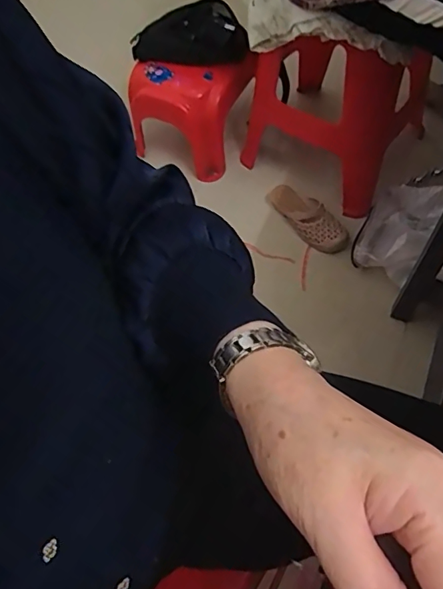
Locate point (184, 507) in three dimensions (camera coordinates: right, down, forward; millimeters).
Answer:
(-29, 169, 385)

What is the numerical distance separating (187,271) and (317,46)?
1150 mm

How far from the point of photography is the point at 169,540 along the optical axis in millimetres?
376

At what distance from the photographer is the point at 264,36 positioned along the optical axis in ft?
3.065

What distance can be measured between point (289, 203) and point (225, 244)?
2.992 ft

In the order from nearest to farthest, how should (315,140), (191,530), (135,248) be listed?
(135,248) → (191,530) → (315,140)

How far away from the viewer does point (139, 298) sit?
29.3cm

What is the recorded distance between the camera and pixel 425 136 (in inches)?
49.41

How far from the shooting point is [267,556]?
14.76 inches

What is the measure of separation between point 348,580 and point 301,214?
1.037m

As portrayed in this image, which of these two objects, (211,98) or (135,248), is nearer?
(135,248)

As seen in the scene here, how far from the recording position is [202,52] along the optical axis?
115.8cm

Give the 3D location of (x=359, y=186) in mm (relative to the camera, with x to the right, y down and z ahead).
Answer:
(332, -260, 1161)

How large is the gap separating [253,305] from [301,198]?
0.952 m

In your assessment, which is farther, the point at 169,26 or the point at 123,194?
the point at 169,26

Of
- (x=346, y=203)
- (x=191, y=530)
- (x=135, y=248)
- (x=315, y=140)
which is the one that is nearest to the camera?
(x=135, y=248)

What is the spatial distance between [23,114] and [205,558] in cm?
33.6

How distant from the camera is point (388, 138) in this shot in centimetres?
105.7

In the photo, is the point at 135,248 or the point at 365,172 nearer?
the point at 135,248

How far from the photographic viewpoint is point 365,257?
107.8 cm

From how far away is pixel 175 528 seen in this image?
1.243 feet

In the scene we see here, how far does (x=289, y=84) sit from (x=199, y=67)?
0.996ft

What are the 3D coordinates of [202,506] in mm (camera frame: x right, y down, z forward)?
(-15, 169, 386)
